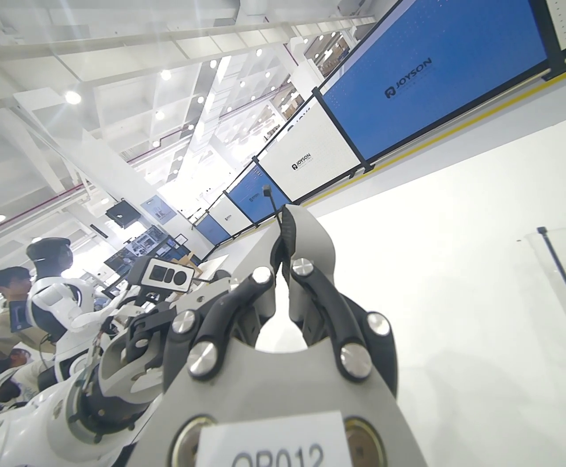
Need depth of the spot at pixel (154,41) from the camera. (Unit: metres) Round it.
~2.9 meters
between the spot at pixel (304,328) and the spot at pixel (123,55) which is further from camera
the spot at pixel (123,55)
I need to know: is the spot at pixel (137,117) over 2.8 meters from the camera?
yes
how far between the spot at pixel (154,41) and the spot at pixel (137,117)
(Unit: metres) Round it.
~1.4 meters
